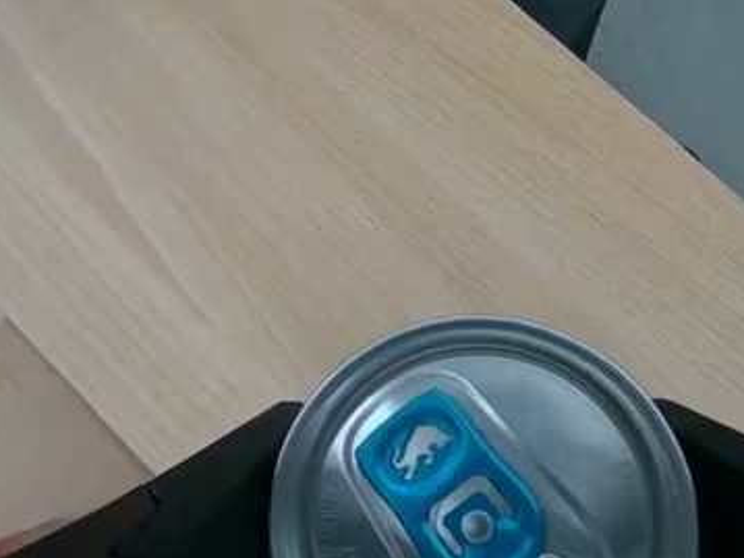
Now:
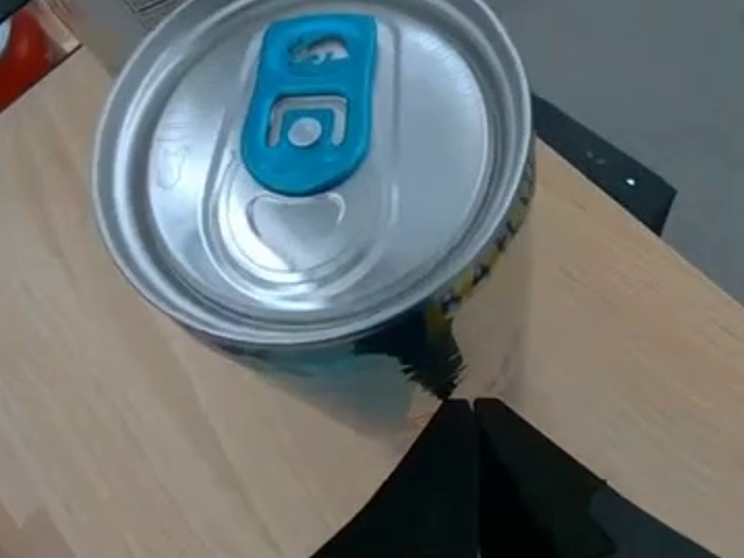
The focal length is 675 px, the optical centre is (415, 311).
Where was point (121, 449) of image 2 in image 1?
[53, 242]
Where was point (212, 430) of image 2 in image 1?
[133, 219]
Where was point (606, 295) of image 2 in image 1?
[477, 74]
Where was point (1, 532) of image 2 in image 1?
out of view
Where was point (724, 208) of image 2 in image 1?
[664, 16]
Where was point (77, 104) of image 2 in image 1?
out of view
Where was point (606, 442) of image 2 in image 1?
[476, 204]
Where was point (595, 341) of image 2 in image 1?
[468, 116]
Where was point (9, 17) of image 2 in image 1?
out of view
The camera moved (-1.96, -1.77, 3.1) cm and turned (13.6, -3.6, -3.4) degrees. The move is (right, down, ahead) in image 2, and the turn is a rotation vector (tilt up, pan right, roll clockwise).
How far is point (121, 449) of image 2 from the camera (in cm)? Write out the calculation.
Match in image 1: (53, 242)
Lens distortion: small
Without the rotation = (53, 242) rotated by (-13.6, 3.6, 3.4) degrees = (106, 383)
Disparity in y = 383 - 449 = -66 px
Pixels from centre = 383 - 311 = 72 px
Depth = (focal length * move down - pixels from centre * move ahead) / disparity = (675 * (-1.77) - 72 * 3.1) / (-66) = (-1194.75 - 223.2) / (-66) = -1417.95 / (-66) = 21.5 cm
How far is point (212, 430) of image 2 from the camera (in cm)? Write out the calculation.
Match in image 1: (133, 219)
Lens distortion: small
Without the rotation = (133, 219) rotated by (-13.6, 3.6, 3.4) degrees = (184, 365)
Disparity in y = 365 - 430 = -65 px
Pixels from centre = 365 - 311 = 54 px
Depth = (focal length * move down - pixels from centre * move ahead) / disparity = (675 * (-1.77) - 54 * 3.1) / (-65) = (-1194.75 - 167.4) / (-65) = -1362.15 / (-65) = 21.0 cm
